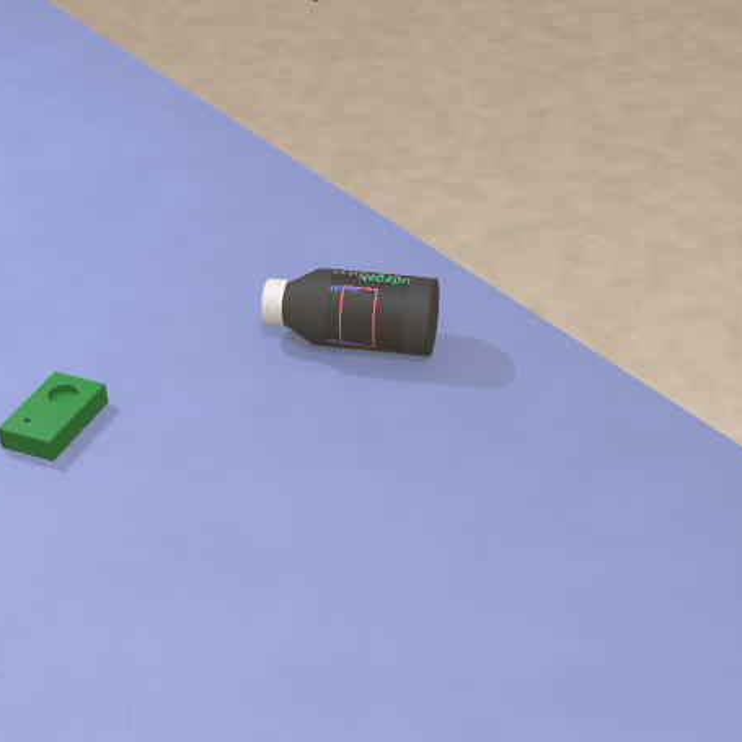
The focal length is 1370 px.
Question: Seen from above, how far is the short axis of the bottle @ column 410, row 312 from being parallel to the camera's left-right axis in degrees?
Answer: 78°.

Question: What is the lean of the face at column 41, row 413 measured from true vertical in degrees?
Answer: 90°.

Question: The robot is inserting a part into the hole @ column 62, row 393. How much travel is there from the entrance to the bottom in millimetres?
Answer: 5 mm.

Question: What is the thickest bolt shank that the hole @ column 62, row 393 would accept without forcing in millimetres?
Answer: 18 mm.

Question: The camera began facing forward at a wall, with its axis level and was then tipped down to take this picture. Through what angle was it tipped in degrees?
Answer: 36°.

